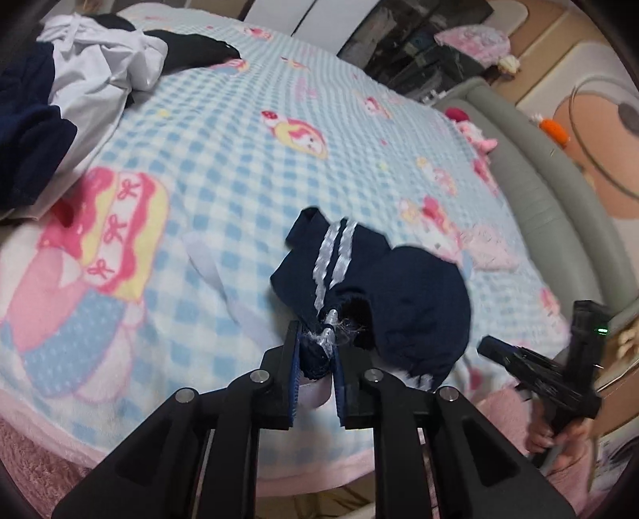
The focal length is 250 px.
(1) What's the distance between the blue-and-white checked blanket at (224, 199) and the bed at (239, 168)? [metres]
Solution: About 0.055 metres.
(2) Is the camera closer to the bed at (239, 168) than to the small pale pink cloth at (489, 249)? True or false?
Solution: true
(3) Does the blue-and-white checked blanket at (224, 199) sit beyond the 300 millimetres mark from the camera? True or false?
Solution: false
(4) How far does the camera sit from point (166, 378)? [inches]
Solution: Approximately 4.8 inches.
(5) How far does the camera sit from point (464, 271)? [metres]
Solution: That's 0.404 metres.
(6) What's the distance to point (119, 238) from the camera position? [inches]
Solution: Around 5.4 inches.
